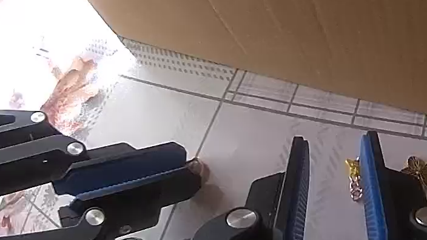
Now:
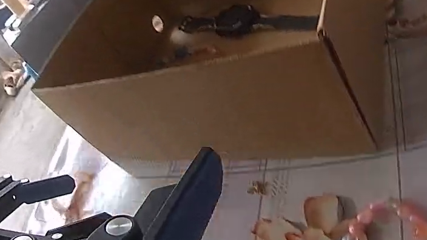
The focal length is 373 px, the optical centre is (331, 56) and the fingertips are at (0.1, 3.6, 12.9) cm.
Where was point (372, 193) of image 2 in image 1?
out of view
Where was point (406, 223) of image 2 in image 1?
out of view
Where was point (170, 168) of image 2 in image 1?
[229, 85]
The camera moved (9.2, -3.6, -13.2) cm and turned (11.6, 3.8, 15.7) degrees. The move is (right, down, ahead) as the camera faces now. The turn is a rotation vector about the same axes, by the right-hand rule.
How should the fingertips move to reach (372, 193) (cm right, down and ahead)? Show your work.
Match in image 1: out of view, so can't triangulate
Estimated depth: about 22.5 cm
Right of the camera: about 2.6 cm
Down from the camera: about 8.7 cm
From the fingertips = (right, down, depth) - fingertips = (2.6, 8.7, 22.5) - (0.1, 3.6, 12.9) = (2.5, 5.1, 9.6) cm
Between the fingers? no
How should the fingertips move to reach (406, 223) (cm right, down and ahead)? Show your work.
Match in image 1: out of view, so can't triangulate
Estimated depth: about 20.1 cm
Right of the camera: about 4.4 cm
Down from the camera: about 9.8 cm
From the fingertips = (right, down, depth) - fingertips = (4.4, 9.8, 20.1) - (0.1, 3.6, 12.9) = (4.3, 6.2, 7.2) cm
Between the fingers? no
